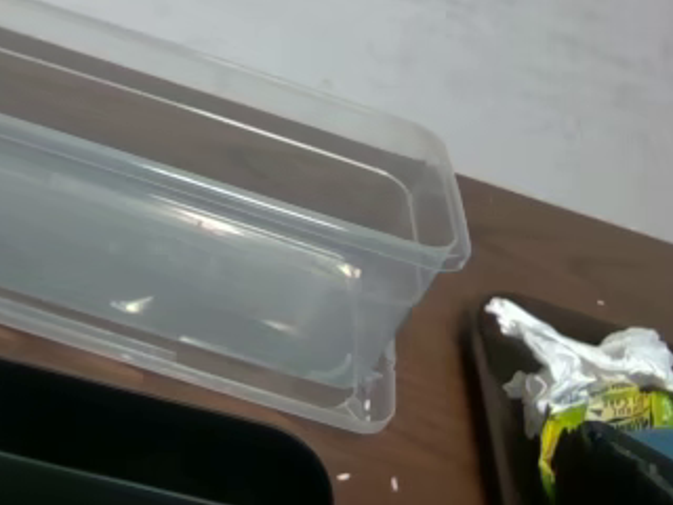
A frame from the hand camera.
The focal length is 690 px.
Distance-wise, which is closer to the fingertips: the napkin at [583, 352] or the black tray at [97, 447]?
black tray
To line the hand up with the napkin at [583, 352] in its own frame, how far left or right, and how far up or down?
0.177 m right, 0.150 m down
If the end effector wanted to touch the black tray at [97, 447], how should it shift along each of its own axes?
0.058 m left, 0.122 m down, 0.125 m forward
